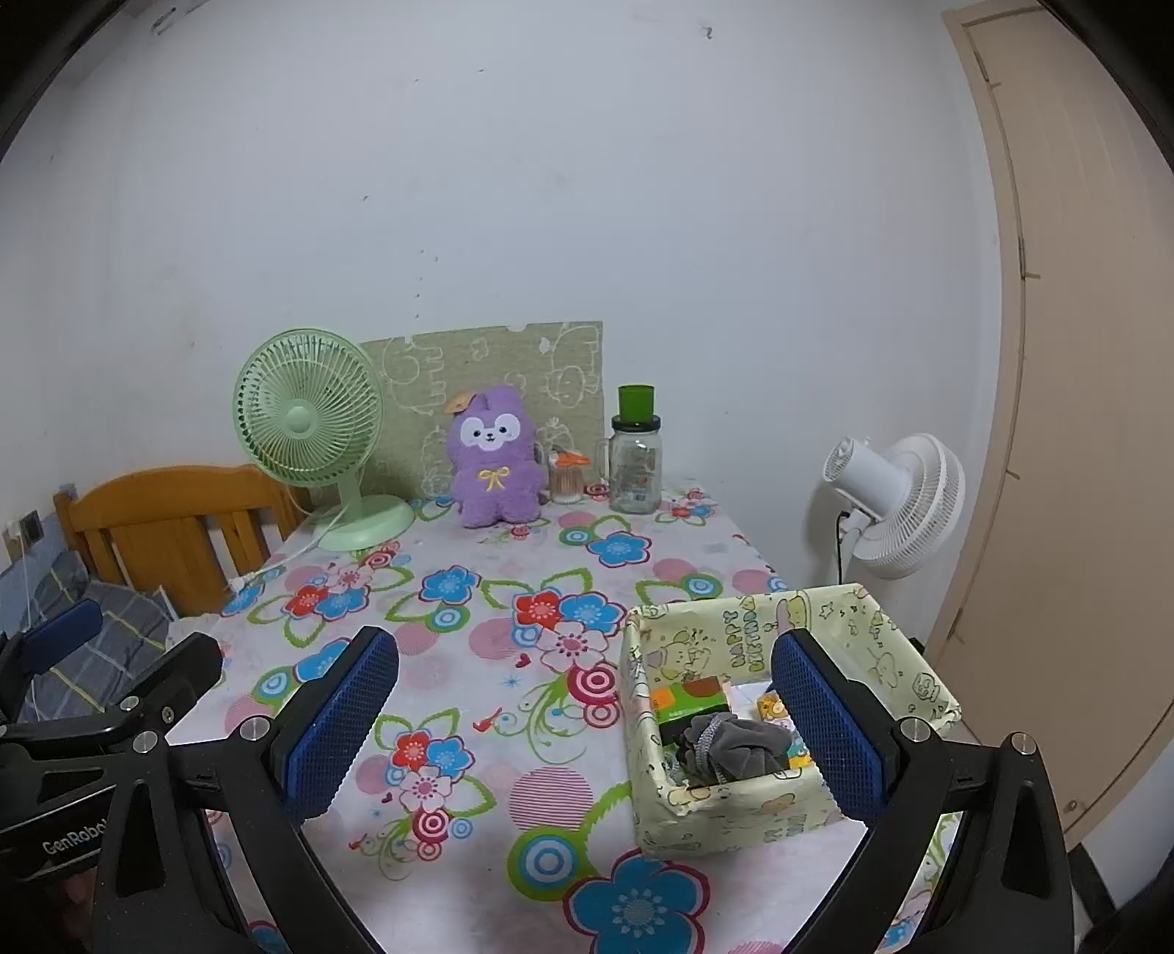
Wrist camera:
Operator: Of the green fan and the purple plush toy, which is a longer way from the camera?
a) the purple plush toy
b) the green fan
Robot: a
Operator: Please report the distance between the lens and the pale yellow paper-covered box.
a) 312 millimetres
b) 544 millimetres
Robot: a
Operator: Across, is the purple plush toy bigger than 200 millimetres?
a) Yes
b) No
Robot: b
